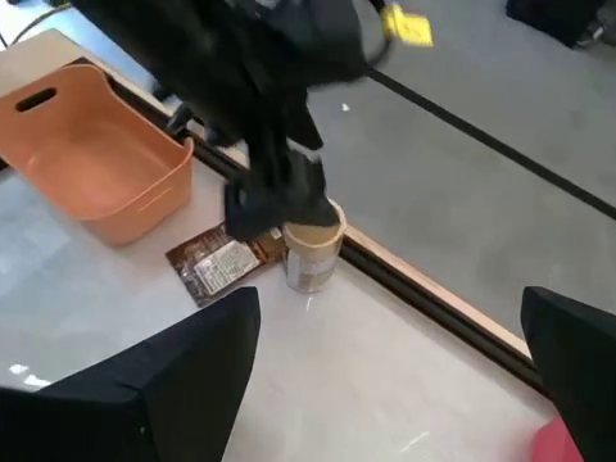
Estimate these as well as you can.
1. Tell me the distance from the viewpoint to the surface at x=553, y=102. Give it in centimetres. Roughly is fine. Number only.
198
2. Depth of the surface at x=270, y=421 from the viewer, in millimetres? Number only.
406
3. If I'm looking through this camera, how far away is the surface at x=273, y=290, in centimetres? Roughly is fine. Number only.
48
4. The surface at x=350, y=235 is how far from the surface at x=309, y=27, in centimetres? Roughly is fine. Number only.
30
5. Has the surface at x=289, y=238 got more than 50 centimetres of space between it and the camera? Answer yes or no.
no
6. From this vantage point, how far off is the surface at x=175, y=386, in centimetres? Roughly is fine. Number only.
7
